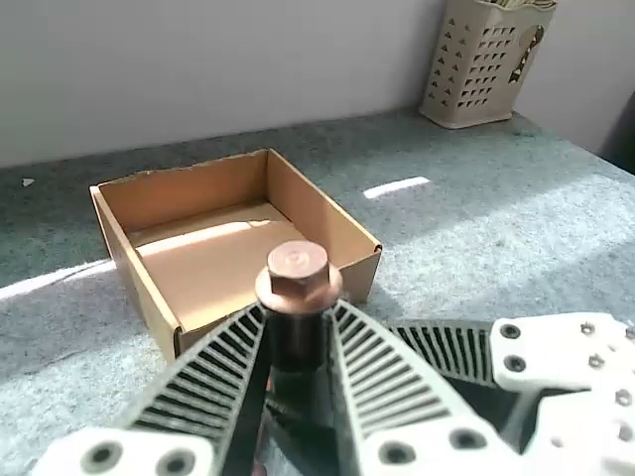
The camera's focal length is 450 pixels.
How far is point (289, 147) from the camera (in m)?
0.513
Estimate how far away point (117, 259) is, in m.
0.310
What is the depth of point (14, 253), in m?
0.329
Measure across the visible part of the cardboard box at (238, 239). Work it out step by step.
True span ≈ 16.0 cm
Endpoints: (122, 276), (340, 208)
Span in the image = sqrt((340 - 122)^2 + (276 - 208)^2) = 228 px
